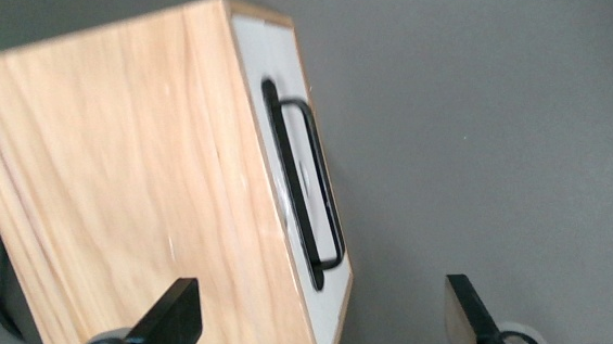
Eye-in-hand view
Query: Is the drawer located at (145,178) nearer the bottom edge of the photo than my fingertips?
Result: No.
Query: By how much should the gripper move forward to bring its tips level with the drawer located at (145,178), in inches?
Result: 7.2 inches or so.
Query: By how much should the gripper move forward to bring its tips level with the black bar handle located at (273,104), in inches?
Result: 8.2 inches or so.
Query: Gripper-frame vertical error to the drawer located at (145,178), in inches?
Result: 0.7 inches up.
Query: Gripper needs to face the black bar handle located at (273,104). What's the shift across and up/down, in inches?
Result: Move the gripper 2.2 inches left and 3.1 inches up.
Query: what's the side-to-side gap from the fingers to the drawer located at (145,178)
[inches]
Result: Should be 6.2 inches left.
